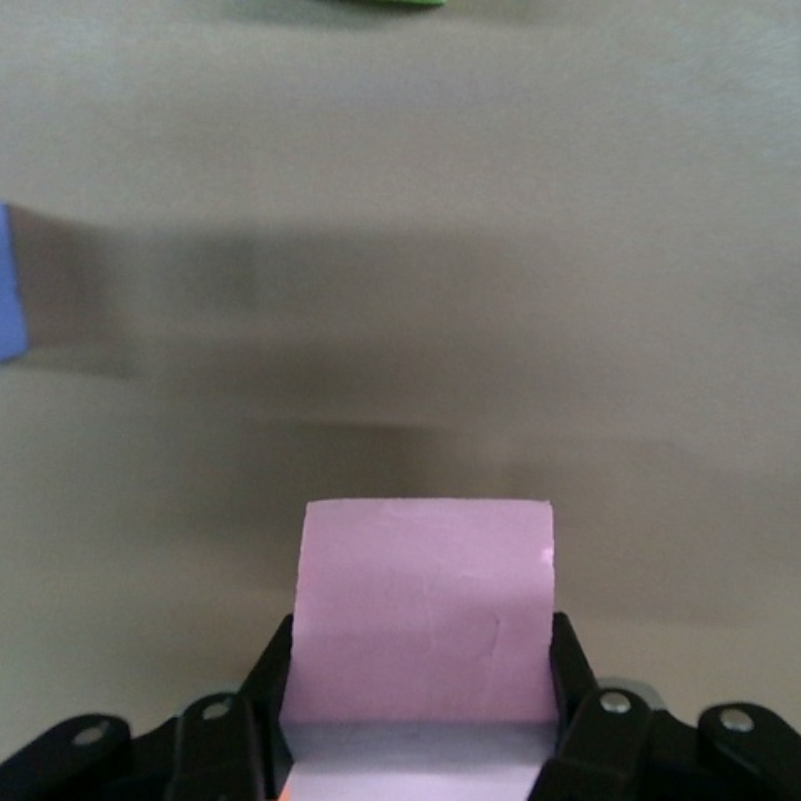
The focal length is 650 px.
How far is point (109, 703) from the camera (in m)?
0.340
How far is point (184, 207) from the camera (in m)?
0.245
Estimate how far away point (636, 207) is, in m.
0.223
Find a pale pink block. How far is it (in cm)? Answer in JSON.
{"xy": [424, 609], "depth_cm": 13.9}
